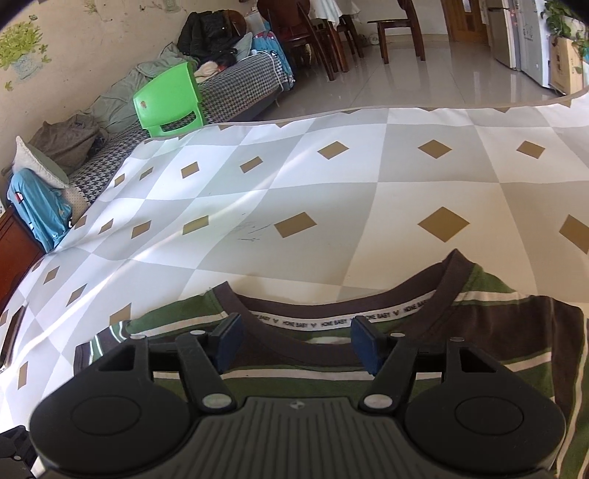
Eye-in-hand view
The camera sees point x=142, y=72 at a depth of 116.6 cm.
The depth of point x=363, y=77 is 168.8 cm.
Seen from the camera, point x=321, y=199 lies at a depth of 35.1 cm.
Point x=87, y=128 is at a depth of 90.7 cm.
From the viewpoint of this photo, point x=188, y=259 is 31.6 cm away.
The extra depth of point x=188, y=56 over point x=277, y=191 is 97.9 cm.
